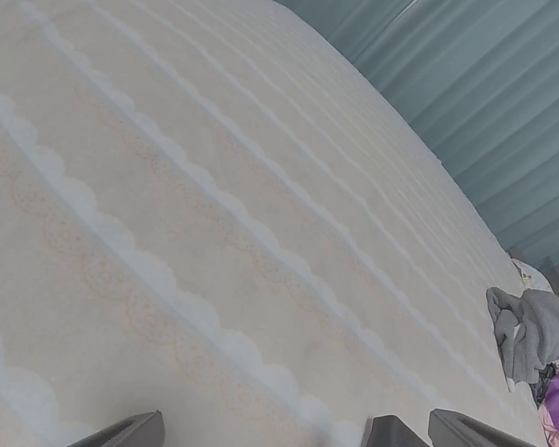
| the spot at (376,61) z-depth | 132.2 centimeters. |
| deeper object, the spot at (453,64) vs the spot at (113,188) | The spot at (453,64). |
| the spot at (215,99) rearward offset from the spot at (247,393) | 14.3 centimeters. |
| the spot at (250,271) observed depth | 17.1 centimeters. |
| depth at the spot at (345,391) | 15.6 centimeters. |
